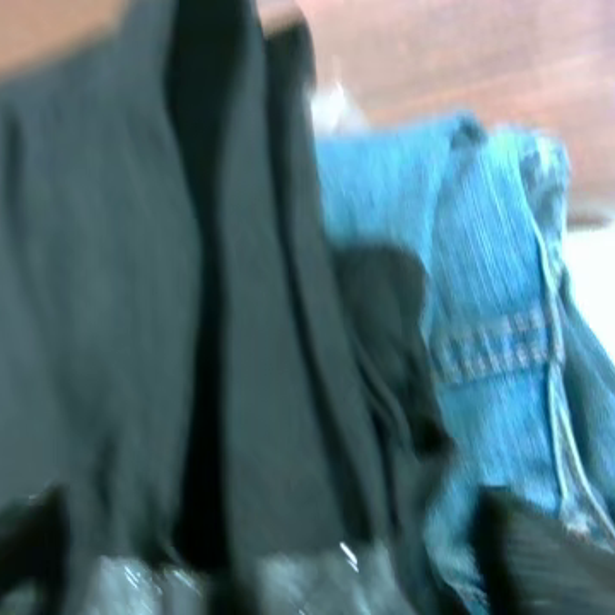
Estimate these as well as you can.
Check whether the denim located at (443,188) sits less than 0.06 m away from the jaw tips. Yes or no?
no
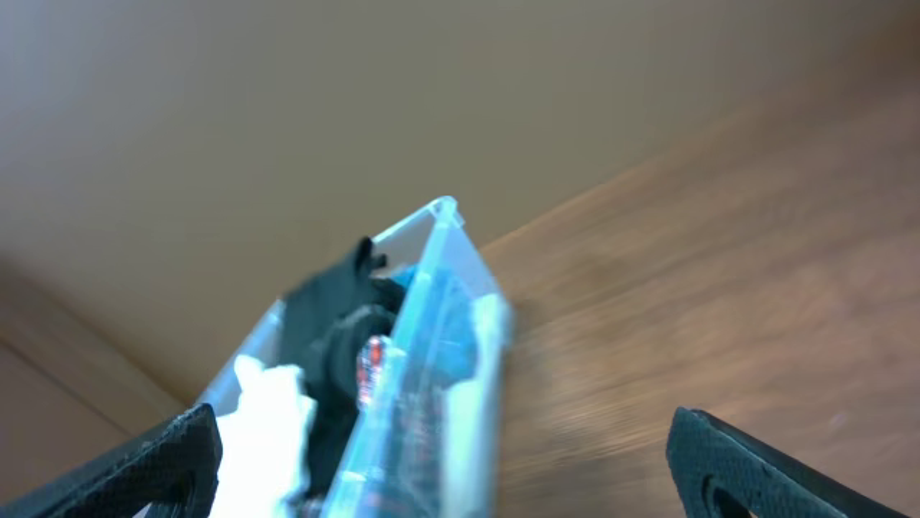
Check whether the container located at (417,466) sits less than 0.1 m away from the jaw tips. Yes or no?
no
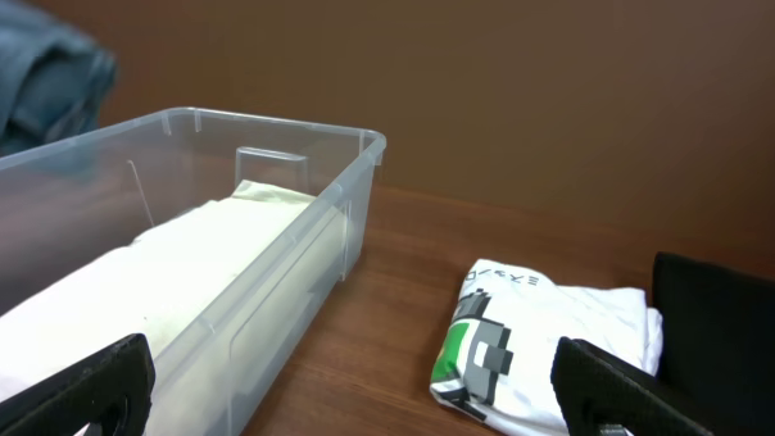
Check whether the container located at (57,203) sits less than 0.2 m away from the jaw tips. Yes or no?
no
